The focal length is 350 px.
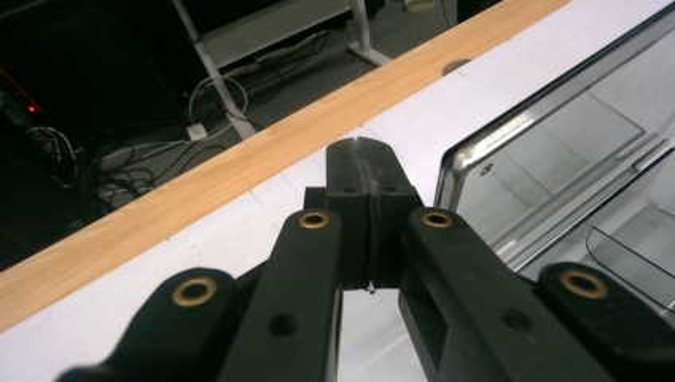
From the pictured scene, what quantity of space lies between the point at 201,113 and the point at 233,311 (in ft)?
5.605

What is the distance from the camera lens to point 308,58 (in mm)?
1857

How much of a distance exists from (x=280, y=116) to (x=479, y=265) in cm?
154.3

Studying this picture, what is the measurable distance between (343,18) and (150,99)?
1.050 m

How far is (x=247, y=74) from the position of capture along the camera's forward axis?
1.871m

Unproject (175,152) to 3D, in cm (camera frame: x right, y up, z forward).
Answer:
(-72.8, 17.6, 155.6)

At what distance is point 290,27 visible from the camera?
1.531 meters

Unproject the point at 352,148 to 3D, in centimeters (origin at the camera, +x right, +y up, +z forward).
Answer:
(0.6, 1.5, 12.6)

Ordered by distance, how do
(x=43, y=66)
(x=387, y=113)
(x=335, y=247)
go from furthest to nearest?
(x=43, y=66) > (x=387, y=113) > (x=335, y=247)

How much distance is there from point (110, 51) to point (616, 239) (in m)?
1.553

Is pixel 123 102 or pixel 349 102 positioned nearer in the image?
pixel 349 102

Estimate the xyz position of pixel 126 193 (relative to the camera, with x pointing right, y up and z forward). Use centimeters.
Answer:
(-87.6, -1.0, 142.8)

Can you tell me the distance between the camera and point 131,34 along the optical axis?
121.2cm

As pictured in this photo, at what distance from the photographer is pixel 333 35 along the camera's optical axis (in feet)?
6.429

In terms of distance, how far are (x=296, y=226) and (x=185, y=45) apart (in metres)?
1.522

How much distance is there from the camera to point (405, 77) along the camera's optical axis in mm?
403

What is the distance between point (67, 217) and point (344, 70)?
1309 millimetres

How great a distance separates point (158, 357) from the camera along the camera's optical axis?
49 mm

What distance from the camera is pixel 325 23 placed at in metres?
1.865

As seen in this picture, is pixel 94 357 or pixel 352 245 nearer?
pixel 352 245

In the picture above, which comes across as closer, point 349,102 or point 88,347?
point 88,347

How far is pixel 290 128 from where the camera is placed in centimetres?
38.5

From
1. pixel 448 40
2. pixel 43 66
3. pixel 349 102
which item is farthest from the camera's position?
pixel 43 66
